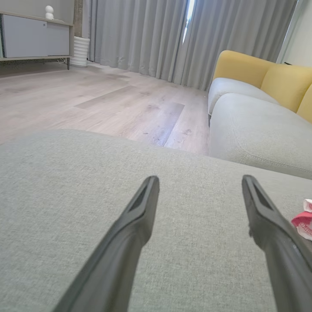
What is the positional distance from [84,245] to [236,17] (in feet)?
11.983

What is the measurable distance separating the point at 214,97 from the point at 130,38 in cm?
228.4

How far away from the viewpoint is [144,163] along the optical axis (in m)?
0.344

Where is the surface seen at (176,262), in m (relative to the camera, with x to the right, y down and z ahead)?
(0.018, 0.097, 0.190)

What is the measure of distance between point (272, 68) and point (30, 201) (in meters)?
2.699

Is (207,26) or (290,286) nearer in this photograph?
(290,286)

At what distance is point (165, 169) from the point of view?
0.336 metres

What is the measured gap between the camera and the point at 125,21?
3332 mm

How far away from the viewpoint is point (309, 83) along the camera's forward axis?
1395mm

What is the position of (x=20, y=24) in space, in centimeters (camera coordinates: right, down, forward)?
(-107.4, -105.5, 192.1)

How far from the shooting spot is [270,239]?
2.83 inches

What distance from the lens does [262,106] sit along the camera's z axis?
3.745ft

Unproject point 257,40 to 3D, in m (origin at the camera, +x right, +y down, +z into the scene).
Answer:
(1.492, -1.730, 2.982)

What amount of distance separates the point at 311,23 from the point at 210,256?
2.980 m

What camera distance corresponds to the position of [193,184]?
12.05 inches

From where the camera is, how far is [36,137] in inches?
15.43

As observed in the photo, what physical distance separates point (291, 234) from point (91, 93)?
2128mm

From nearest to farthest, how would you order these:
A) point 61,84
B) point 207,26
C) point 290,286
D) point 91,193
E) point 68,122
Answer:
point 290,286
point 91,193
point 68,122
point 61,84
point 207,26

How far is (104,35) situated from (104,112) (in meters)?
2.411

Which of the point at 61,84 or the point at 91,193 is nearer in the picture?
the point at 91,193

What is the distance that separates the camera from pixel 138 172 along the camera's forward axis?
12.50 inches

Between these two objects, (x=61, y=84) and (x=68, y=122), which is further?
(x=61, y=84)

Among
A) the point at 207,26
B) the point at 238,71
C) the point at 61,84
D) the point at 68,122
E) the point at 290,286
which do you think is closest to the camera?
the point at 290,286
